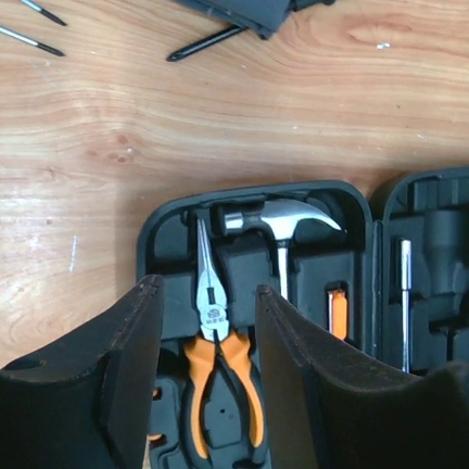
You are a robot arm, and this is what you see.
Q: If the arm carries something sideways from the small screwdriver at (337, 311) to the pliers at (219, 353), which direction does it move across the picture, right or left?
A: Left
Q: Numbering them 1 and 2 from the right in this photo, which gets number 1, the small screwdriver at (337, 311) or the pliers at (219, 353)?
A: The small screwdriver
